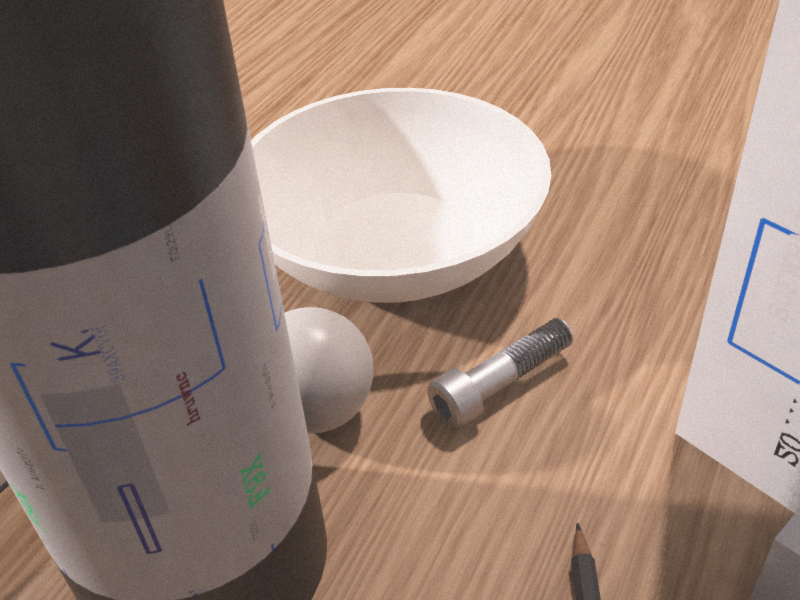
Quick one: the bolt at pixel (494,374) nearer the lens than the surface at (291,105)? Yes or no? Yes
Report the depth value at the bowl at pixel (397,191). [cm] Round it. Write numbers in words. Forty-one centimetres
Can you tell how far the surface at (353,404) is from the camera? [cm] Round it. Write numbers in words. Thirty centimetres
